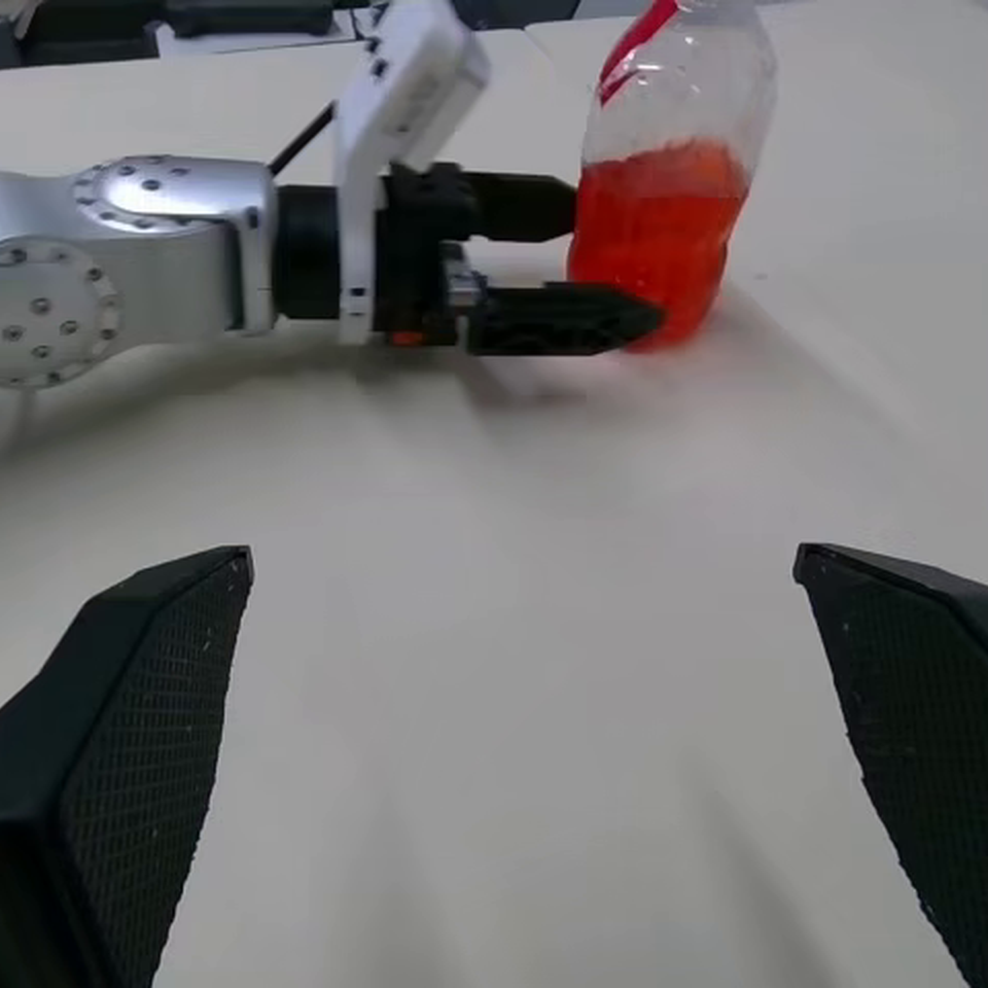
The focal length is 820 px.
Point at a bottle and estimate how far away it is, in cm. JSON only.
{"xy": [686, 91], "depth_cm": 28.0}
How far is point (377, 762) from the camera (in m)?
0.225
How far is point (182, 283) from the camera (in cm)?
28.0
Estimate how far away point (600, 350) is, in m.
0.304
